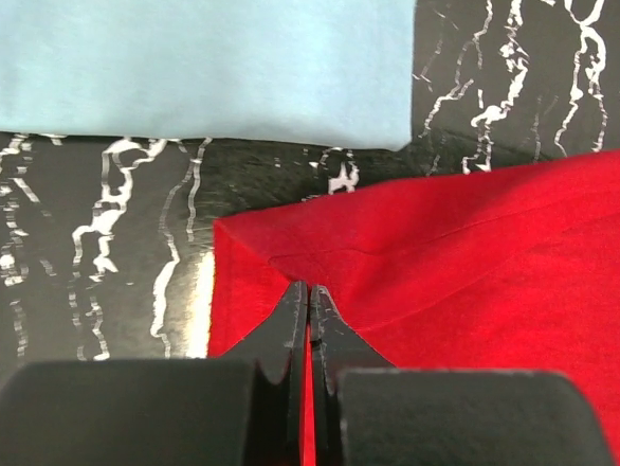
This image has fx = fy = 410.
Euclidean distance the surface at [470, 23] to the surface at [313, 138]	125 mm
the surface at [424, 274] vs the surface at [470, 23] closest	the surface at [424, 274]
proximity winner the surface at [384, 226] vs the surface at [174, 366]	the surface at [174, 366]
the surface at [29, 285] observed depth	249 mm
